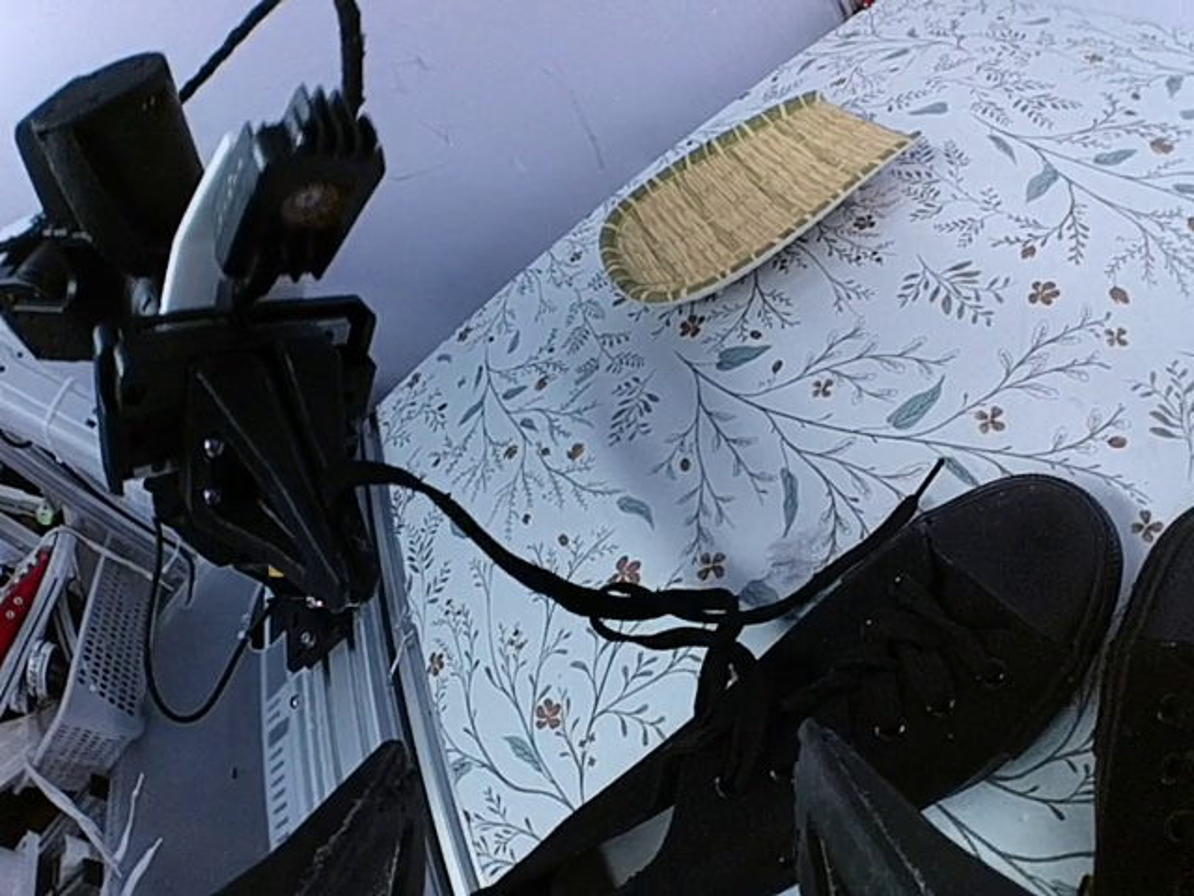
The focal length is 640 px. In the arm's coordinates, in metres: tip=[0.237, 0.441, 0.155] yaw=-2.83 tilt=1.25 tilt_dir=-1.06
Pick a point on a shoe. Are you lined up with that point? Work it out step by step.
Shoe: at (939, 658)
Spot straight below the gripper: (787, 823)
Offset right in the image: about 0.053 m
Offset up in the image: about 0.037 m
Image right, in the arm's axes = (cos(yaw), sin(yaw)) = (cos(-2.83), sin(-2.83)) = (-0.952, -0.307)
Image up, in the arm's axes = (-sin(yaw), cos(yaw)) = (0.307, -0.952)
Move = offset right * image right + offset up * image up = 0.053 * (-0.952, -0.307) + 0.037 * (0.307, -0.952) = (-0.039, -0.051) m
Goal = tip + move = (0.237, 0.441) + (-0.039, -0.051) = (0.198, 0.390) m
Length of the move = sqrt((-0.039)^2 + (-0.051)^2) = 0.064 m
Lined up (within 0.02 m)? 0.064 >= 0.02, so no
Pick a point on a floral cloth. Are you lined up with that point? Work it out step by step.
Floral cloth: at (984, 316)
Spot straight below the gripper: (787, 823)
Offset right in the image: about 0.133 m
Offset up in the image: about 0.198 m
Image right, in the arm's axes = (cos(yaw), sin(yaw)) = (cos(-2.83), sin(-2.83)) = (-0.952, -0.307)
Image up, in the arm's axes = (-sin(yaw), cos(yaw)) = (0.307, -0.952)
Move = offset right * image right + offset up * image up = 0.133 * (-0.952, -0.307) + 0.198 * (0.307, -0.952) = (-0.066, -0.229) m
Goal = tip + move = (0.237, 0.441) + (-0.066, -0.229) = (0.171, 0.212) m
Length of the move = sqrt((-0.066)^2 + (-0.229)^2) = 0.238 m
Lined up (within 0.02 m)? 0.238 >= 0.02, so no
